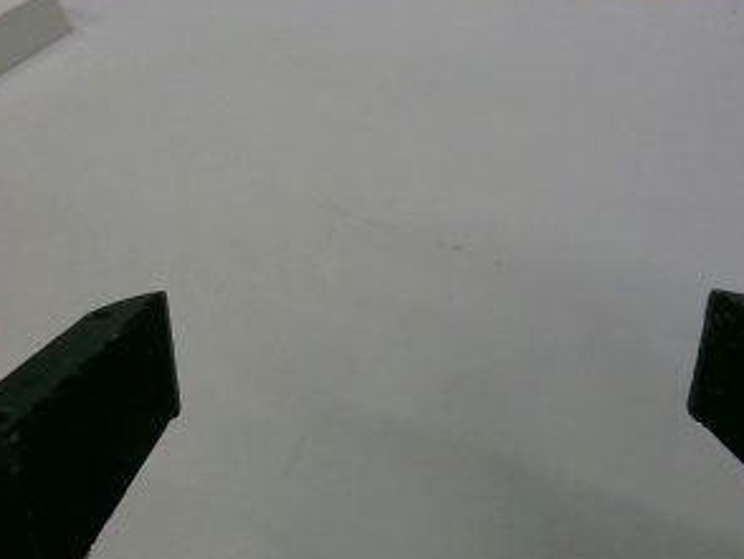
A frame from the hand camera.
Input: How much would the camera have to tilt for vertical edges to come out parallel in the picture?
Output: approximately 50 degrees
